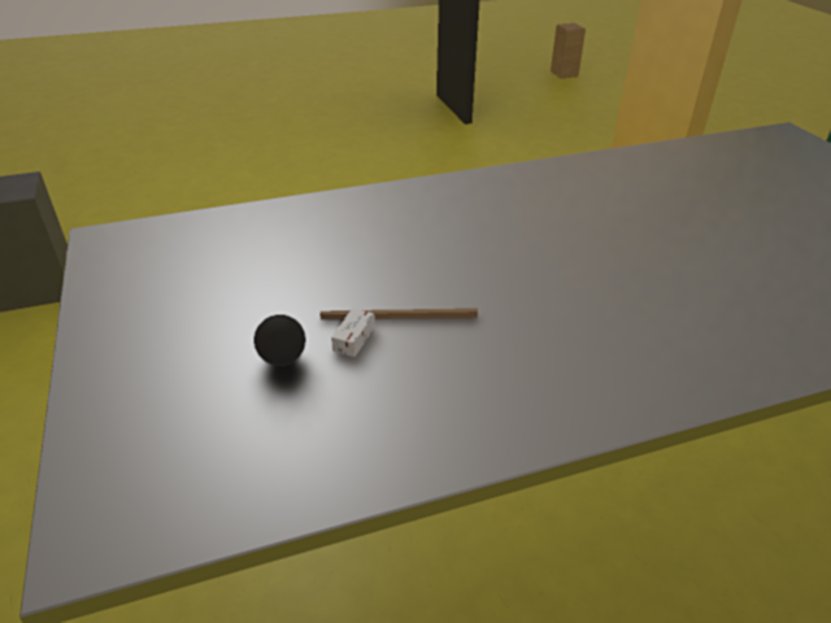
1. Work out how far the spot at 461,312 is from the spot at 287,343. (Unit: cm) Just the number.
25.6
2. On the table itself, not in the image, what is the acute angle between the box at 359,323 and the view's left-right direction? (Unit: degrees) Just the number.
70
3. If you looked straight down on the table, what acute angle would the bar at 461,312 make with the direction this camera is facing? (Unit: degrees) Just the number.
88
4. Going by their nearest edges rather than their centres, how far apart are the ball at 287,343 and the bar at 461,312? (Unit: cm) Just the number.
6.2
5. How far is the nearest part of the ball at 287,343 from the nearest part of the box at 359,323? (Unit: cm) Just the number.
3.3
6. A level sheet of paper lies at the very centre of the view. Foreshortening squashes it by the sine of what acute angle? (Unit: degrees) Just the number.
38
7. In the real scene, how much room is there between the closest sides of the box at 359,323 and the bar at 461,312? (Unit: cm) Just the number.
0.6
